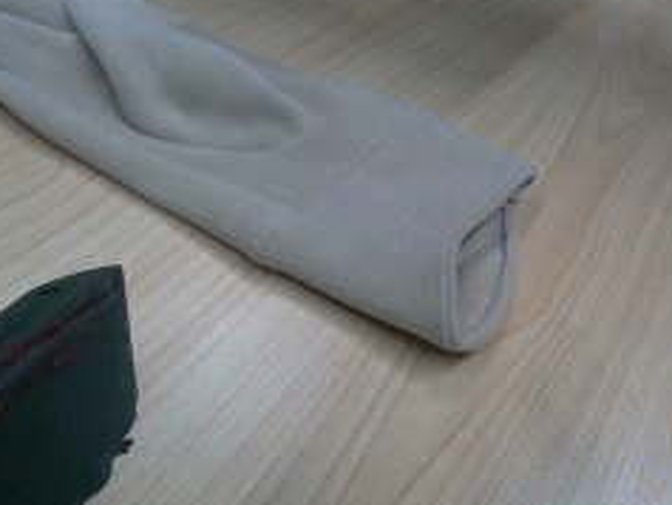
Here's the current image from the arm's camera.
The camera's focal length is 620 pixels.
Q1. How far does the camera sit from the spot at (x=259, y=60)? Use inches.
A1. 10 in

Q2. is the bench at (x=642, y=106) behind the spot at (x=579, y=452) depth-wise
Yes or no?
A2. yes

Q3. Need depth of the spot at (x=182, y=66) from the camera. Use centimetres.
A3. 21 cm

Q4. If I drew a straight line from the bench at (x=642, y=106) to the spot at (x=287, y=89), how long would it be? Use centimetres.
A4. 15 cm

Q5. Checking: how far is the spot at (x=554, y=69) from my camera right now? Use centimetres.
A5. 27 cm

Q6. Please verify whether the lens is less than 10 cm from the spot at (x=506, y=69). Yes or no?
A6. no

